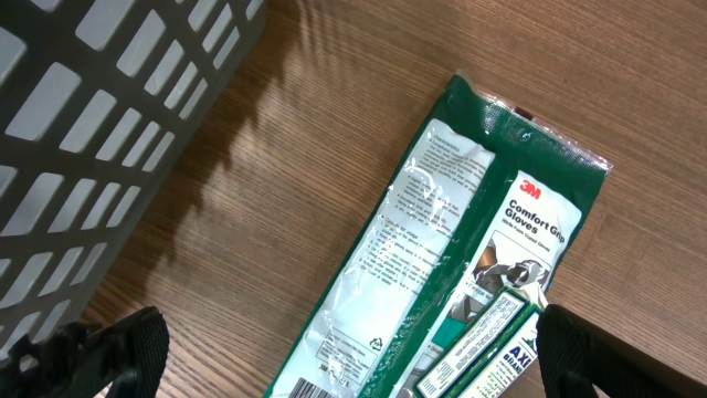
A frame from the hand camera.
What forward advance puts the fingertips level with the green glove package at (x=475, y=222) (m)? 0.138 m more.
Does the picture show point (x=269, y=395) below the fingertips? Yes.
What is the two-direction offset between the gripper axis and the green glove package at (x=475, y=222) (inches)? Move 3.2 in to the right and 1.9 in down.
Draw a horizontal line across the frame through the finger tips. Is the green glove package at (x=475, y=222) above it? Yes.
